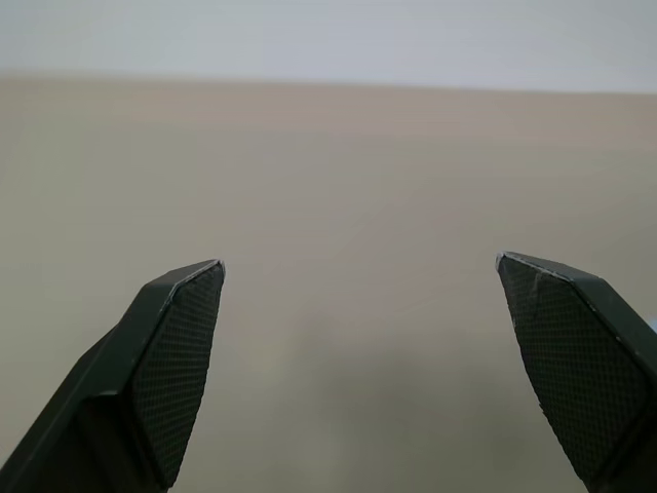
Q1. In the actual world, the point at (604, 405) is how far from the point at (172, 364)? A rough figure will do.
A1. 7 centimeters

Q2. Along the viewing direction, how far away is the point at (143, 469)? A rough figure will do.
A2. 6 centimeters

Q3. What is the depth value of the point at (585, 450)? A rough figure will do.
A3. 7 centimeters

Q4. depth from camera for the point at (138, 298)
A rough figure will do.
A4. 7 centimeters

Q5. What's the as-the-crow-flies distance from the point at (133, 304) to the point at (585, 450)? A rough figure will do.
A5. 8 centimeters

